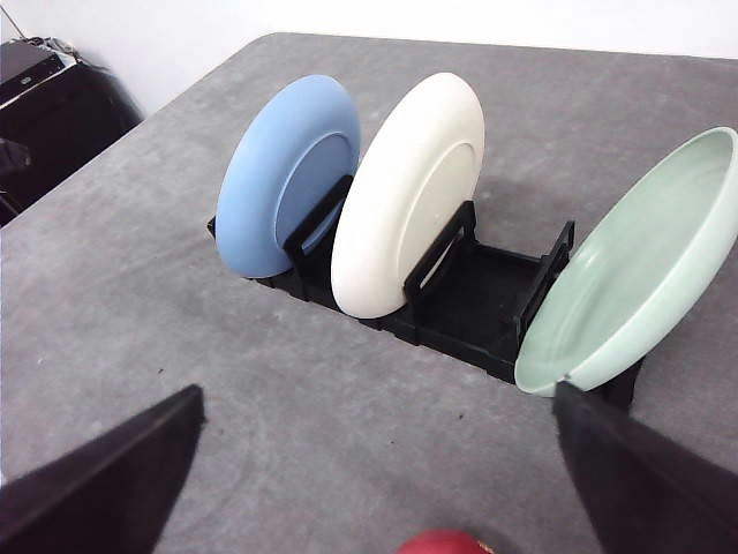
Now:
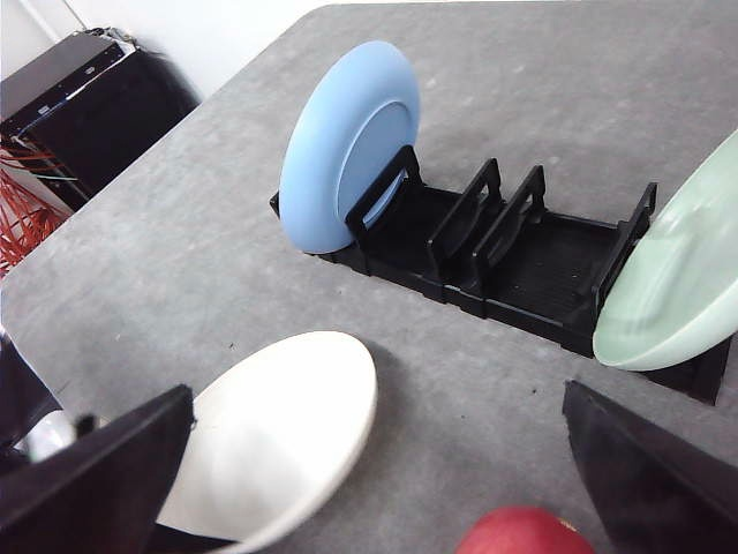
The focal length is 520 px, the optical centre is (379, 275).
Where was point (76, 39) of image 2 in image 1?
[12, 48]
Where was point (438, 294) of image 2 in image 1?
[373, 321]
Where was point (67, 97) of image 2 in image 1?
[1, 106]
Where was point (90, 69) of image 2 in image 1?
[26, 79]
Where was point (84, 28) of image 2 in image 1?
[22, 36]
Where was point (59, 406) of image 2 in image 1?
out of view
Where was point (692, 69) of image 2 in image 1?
[612, 117]
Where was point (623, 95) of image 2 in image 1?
[550, 137]
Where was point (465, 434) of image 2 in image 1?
[394, 460]
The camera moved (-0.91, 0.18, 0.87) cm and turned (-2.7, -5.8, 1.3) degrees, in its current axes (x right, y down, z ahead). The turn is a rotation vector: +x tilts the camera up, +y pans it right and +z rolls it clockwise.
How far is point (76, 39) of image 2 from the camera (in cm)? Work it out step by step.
Same point in image 1: (12, 48)
Lens distortion: small
Without the rotation = (12, 48) rotated by (2.7, 5.8, -1.3) degrees = (74, 41)
Shift in x = 74 - 76 = -2 px, too small to triangulate
Depth by eye ≈ 178.8 cm
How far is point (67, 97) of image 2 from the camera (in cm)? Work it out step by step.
Same point in image 1: (1, 106)
Lens distortion: small
Without the rotation = (1, 106) rotated by (2.7, 5.8, -1.3) degrees = (67, 98)
Shift in y = 98 - 97 = 1 px, too small to triangulate
Depth by eye ≈ 157.3 cm
